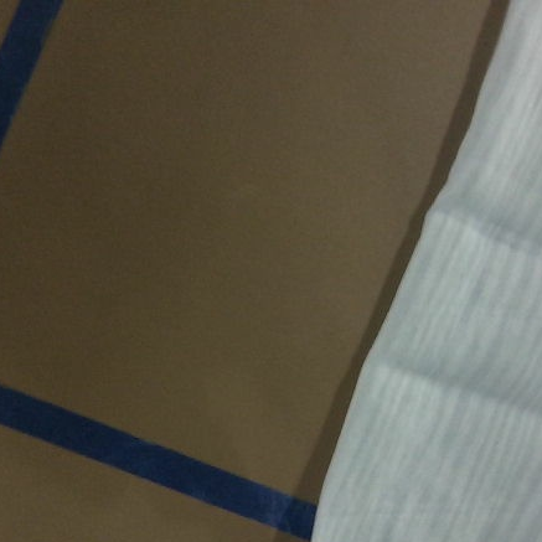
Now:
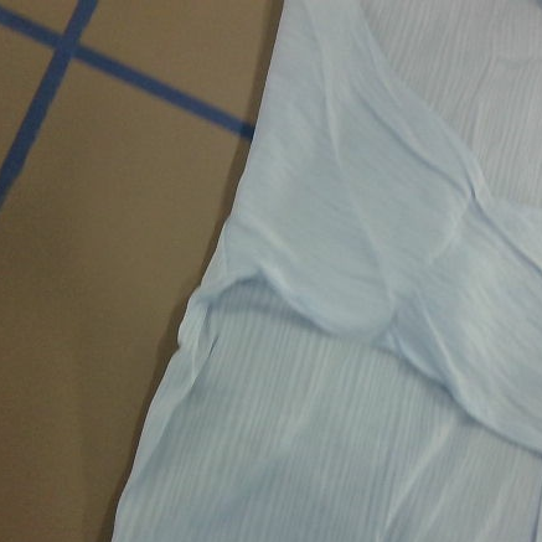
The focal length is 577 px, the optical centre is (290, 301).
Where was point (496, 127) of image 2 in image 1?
out of view
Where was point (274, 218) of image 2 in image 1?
out of view
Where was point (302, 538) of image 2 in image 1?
out of view
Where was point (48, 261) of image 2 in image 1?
out of view
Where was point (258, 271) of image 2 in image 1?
out of view
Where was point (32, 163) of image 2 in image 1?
out of view
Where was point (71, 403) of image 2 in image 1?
out of view
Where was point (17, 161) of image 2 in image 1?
out of view
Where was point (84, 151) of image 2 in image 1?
out of view
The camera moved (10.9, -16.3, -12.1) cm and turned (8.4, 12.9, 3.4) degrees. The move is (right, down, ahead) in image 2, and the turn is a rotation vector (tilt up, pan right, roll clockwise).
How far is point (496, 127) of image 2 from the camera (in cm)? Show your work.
In image 1: out of view, so can't triangulate
Depth by eye ≈ 40.0 cm
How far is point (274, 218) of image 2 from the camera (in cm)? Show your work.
In image 1: out of view, so can't triangulate
Depth by eye ≈ 33.8 cm
